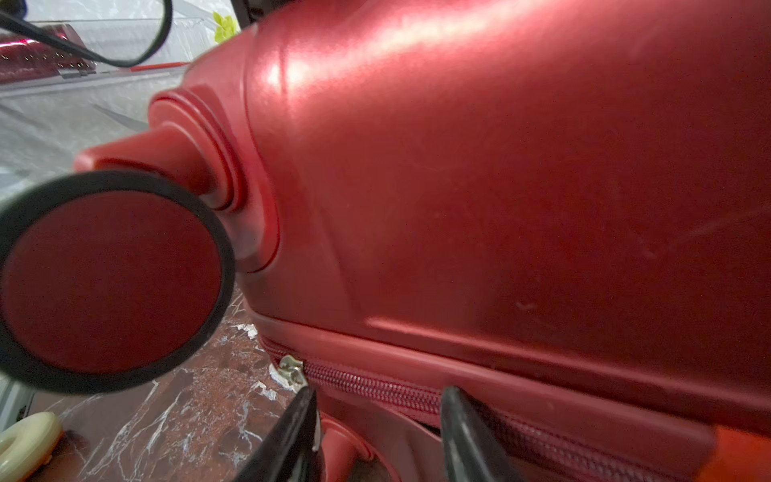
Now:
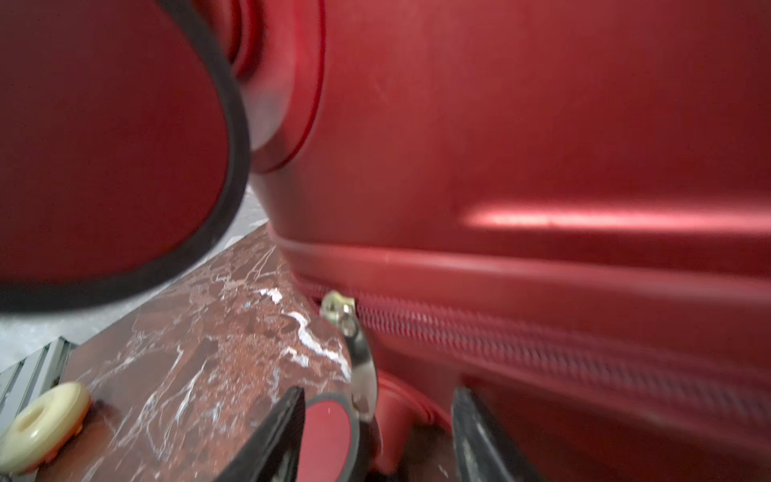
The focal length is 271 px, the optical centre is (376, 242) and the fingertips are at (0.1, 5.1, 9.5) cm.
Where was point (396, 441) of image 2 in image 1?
[340, 470]
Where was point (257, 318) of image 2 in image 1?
[232, 352]
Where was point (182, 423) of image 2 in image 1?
[153, 453]
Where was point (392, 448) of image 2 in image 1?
[335, 471]
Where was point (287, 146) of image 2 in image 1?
[261, 261]
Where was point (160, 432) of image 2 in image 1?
[131, 462]
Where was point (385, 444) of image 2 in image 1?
[330, 472]
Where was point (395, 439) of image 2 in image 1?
[340, 469]
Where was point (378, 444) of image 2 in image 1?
[323, 472]
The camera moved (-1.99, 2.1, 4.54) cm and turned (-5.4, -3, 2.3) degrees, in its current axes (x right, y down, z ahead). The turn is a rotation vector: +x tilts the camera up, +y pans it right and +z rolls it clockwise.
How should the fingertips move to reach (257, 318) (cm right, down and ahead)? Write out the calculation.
Match in image 1: (232, 352)
Lens distortion: small
Without the rotation = (232, 352) rotated by (5.4, 3, -2.3) degrees = (258, 326)
Parallax in y = 326 - 318 = 8 px, too small to triangulate
Depth by eye ~ 30.9 cm
Right of the camera ~ -13.6 cm
Down from the camera ~ 8.0 cm
Offset = (right, down, depth) - fingertips = (-13.6, 8.0, 30.9) - (0.1, 5.1, 9.5) = (-13.7, 2.9, 21.4) cm
Between the fingers? no
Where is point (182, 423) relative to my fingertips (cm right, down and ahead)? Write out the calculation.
Match in image 1: (153, 453)
Lens distortion: small, but non-square pixels can throw off triangulation
Depth by eye ~ 23.0 cm
Right of the camera ~ -16.5 cm
Down from the camera ~ 14.4 cm
Offset = (right, down, depth) - fingertips = (-16.5, 14.4, 23.0) - (0.1, 5.1, 9.5) = (-16.6, 9.3, 13.5) cm
Between the fingers? no
